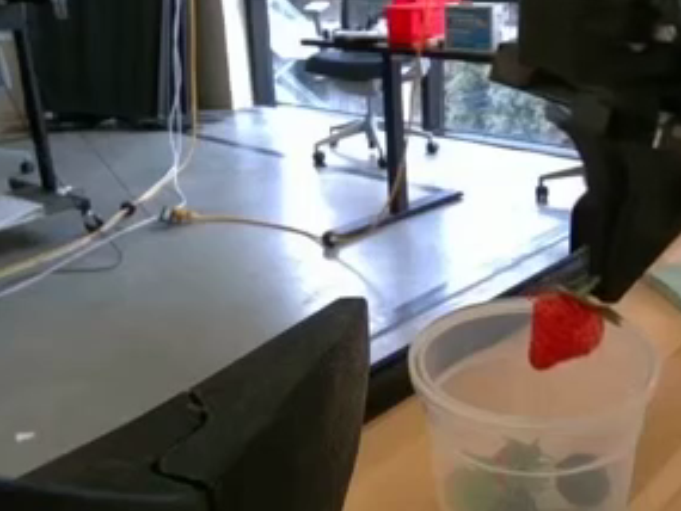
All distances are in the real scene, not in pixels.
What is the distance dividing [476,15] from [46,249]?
1916 mm

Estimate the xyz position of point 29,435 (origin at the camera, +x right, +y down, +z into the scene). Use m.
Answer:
(-0.715, 0.421, 2.012)

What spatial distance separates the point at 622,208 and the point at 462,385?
0.11 meters

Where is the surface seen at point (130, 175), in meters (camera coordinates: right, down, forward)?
(-1.018, -0.407, 4.072)

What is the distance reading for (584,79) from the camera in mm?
280

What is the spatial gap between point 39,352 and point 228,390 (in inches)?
97.63

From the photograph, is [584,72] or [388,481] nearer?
[584,72]

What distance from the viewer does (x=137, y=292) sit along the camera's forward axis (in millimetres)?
2749

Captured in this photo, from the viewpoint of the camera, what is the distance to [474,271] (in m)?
2.67

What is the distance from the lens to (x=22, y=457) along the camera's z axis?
1.93m

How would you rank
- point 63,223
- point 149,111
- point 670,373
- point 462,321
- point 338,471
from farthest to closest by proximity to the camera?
1. point 149,111
2. point 63,223
3. point 670,373
4. point 462,321
5. point 338,471

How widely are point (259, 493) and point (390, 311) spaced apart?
7.839ft

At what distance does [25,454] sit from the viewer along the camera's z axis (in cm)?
194.0

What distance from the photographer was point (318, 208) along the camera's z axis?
3364 millimetres

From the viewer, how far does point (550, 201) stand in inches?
128.85

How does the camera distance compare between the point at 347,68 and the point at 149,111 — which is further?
the point at 149,111

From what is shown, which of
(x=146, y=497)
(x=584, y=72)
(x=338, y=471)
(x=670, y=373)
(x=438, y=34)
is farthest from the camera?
(x=438, y=34)

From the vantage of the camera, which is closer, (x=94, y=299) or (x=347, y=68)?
(x=94, y=299)

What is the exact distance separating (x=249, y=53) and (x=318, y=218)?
7.020 feet

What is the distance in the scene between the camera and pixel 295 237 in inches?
122.44

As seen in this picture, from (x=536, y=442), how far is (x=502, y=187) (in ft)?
10.67

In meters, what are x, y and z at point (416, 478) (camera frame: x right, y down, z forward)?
(0.040, 0.112, 0.395)

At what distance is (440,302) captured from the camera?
2.47 m
